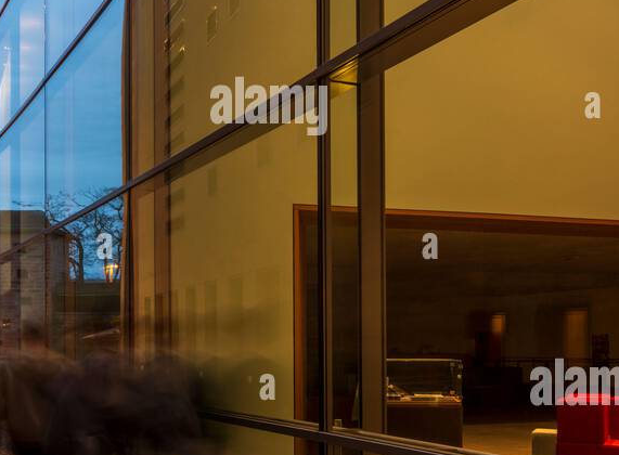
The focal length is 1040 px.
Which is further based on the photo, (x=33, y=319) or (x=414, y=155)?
(x=33, y=319)

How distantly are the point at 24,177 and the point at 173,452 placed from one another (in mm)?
7898

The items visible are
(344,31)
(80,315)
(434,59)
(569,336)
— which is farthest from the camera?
(569,336)

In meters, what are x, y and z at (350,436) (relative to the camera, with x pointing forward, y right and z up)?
(6.08, 0.23, -1.19)

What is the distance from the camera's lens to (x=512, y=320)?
110 feet

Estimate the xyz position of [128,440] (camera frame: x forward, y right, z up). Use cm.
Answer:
(791, -136, -159)

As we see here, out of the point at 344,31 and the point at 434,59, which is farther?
the point at 434,59

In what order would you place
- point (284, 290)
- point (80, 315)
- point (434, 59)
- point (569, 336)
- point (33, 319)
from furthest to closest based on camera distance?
point (569, 336), point (33, 319), point (80, 315), point (434, 59), point (284, 290)

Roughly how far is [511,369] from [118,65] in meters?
16.1

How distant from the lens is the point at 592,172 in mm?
11143

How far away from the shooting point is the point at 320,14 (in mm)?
6401

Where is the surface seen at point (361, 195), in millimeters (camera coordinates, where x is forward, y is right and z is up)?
(6092, 302, 189)

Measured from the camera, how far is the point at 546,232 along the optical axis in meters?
12.9

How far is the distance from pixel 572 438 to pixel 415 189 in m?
2.93

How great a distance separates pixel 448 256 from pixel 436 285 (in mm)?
6952

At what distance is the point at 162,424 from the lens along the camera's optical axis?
8422mm

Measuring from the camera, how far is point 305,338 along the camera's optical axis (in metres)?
6.94

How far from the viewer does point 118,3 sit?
428 inches

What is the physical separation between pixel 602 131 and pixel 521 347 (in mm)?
22657

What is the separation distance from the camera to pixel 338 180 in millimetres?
6308

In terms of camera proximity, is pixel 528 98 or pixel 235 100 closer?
pixel 235 100

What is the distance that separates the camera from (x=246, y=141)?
25.7 feet

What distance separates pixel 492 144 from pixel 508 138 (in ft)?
0.77
